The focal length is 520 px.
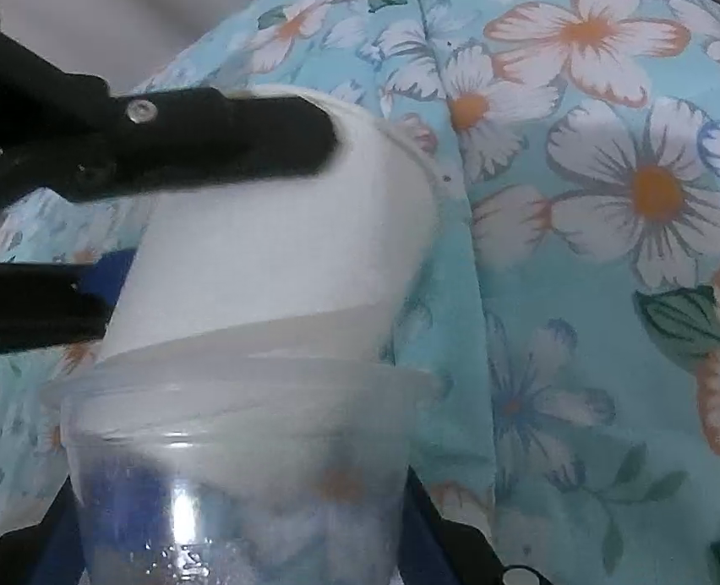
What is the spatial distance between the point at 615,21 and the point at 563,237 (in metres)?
0.09

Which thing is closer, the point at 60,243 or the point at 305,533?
the point at 305,533

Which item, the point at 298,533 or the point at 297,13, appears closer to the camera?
the point at 298,533

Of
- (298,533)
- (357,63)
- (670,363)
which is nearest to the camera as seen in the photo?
(298,533)

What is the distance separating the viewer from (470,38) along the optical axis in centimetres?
17.2

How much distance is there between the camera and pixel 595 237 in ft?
0.39

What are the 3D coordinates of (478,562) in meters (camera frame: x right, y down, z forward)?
(0.022, 0.044, 0.078)

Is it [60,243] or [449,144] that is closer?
[449,144]

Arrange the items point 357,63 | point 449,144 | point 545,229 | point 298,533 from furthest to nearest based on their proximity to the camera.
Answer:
1. point 357,63
2. point 449,144
3. point 545,229
4. point 298,533

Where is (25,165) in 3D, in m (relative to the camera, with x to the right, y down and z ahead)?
(-0.051, -0.022, 0.068)

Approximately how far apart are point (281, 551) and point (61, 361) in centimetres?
19.4

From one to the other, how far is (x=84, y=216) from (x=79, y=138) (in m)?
0.24

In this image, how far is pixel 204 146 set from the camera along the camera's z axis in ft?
0.28

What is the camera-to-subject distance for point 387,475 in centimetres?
8.8

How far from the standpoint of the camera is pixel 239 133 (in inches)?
3.42

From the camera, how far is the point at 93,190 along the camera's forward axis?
7.8 cm

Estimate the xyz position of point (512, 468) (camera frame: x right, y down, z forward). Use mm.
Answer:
(34, 36, 103)

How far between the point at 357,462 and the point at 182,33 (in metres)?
1.11

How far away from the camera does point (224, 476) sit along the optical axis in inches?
2.93

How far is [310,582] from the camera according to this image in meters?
0.08

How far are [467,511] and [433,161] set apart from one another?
9.8 centimetres

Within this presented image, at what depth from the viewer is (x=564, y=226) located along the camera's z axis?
0.411 ft
